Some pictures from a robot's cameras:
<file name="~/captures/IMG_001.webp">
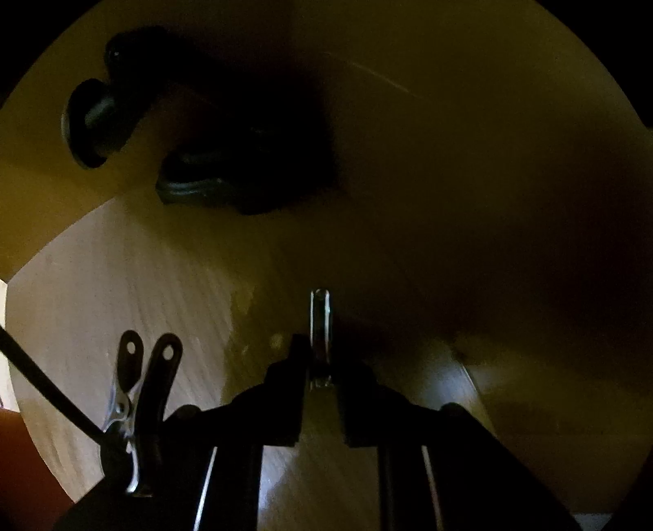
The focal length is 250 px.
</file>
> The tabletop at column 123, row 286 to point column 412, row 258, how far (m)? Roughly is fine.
0.18 m.
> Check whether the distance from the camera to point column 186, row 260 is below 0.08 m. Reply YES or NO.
NO.
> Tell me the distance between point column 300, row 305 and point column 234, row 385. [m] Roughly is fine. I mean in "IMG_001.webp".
0.05 m.
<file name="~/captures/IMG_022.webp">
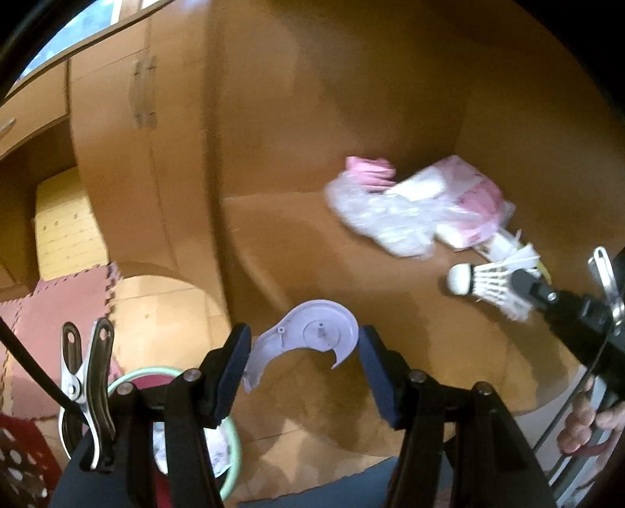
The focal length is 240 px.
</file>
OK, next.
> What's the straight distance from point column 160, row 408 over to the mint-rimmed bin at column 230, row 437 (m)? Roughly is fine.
0.27 m.
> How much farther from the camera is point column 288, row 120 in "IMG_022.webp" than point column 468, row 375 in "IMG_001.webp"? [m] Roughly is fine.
0.11 m.
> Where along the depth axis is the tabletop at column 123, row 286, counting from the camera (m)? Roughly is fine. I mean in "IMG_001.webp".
0.13 m.
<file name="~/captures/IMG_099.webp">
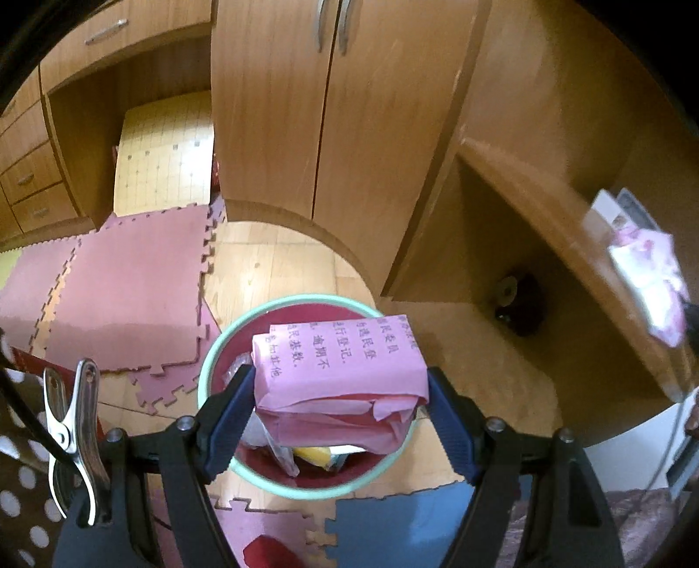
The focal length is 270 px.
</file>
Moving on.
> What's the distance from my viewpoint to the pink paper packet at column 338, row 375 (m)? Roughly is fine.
0.11 m.
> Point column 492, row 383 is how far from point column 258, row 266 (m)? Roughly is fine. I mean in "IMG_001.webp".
0.15 m.
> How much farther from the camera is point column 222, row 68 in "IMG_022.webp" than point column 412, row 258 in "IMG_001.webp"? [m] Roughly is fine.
0.03 m.
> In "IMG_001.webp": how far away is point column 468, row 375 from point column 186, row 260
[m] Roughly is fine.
0.18 m.
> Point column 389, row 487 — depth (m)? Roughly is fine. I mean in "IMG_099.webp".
0.42 m.
